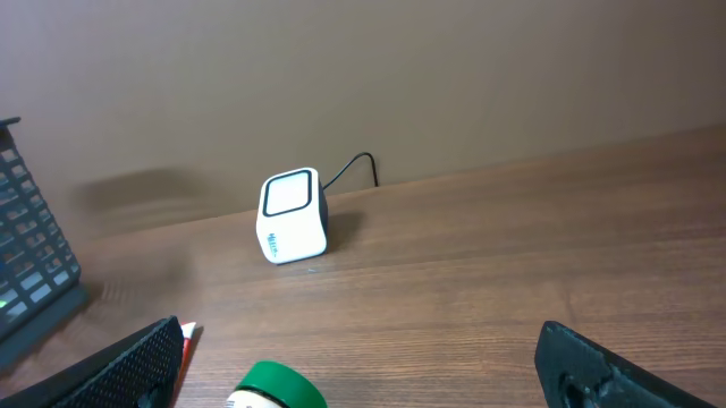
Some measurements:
[INFO] lateral correction for the green cap seen at (273, 379): left: 57 mm
[INFO] Up/down (gripper camera) from the tool axis to the green cap seen at (273, 379): down
